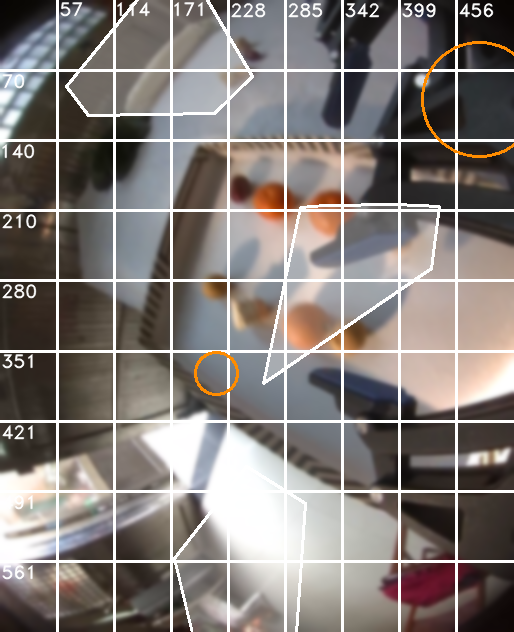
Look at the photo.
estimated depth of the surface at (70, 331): 566 mm.
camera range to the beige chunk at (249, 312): 180 mm.
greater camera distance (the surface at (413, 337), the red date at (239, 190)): The red date at (239, 190).
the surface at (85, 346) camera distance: 622 mm.
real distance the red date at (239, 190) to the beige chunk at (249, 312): 111 mm.
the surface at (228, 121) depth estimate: 221 mm.
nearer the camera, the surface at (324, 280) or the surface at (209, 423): The surface at (324, 280).
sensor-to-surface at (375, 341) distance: 155 mm.
